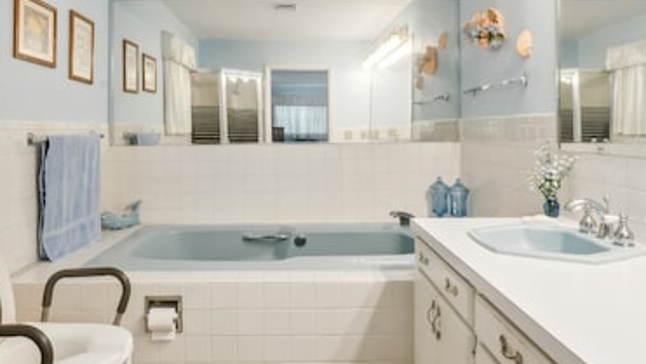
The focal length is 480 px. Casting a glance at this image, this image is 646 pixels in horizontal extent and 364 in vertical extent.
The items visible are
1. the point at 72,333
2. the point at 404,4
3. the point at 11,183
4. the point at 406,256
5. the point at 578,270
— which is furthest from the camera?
the point at 404,4

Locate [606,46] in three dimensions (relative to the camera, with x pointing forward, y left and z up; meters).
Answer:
(1.76, -1.00, 0.49)

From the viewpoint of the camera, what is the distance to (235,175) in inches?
127

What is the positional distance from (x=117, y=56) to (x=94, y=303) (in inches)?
66.8

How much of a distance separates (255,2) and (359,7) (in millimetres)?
690

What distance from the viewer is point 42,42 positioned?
2202 mm

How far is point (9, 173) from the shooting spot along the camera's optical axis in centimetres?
203

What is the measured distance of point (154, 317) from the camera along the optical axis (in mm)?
2049

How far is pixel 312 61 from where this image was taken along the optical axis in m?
3.30

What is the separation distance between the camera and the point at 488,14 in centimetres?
257

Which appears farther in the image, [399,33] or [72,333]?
[399,33]

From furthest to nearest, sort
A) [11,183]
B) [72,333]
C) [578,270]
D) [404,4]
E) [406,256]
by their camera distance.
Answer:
1. [404,4]
2. [406,256]
3. [11,183]
4. [72,333]
5. [578,270]

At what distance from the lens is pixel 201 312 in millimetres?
2112

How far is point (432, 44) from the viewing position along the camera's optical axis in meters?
3.23

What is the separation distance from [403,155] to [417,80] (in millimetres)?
522

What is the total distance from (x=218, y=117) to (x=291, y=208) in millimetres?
788

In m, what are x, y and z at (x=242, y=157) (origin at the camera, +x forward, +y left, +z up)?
(3.23, 0.55, 0.17)

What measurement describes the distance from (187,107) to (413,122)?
154 cm

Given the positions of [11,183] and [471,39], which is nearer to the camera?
[11,183]

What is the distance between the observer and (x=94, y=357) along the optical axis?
1.43 metres

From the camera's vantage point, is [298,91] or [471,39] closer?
[471,39]

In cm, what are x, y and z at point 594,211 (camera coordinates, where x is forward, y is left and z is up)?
(169, -90, -9)

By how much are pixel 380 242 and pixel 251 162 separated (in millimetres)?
996
